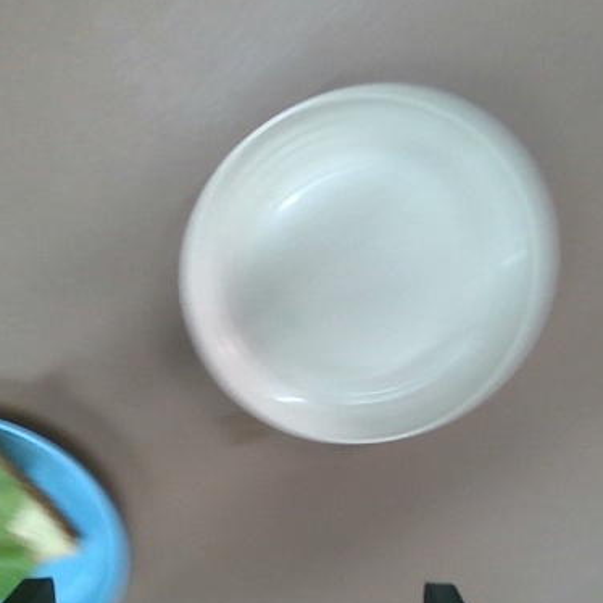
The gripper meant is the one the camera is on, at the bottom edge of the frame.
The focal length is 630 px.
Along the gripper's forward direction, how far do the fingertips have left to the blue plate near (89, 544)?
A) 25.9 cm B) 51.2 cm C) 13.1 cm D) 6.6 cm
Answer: A
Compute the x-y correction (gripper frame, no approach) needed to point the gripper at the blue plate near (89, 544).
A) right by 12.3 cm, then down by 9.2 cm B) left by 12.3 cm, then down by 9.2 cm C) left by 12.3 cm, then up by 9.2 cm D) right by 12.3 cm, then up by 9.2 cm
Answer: B
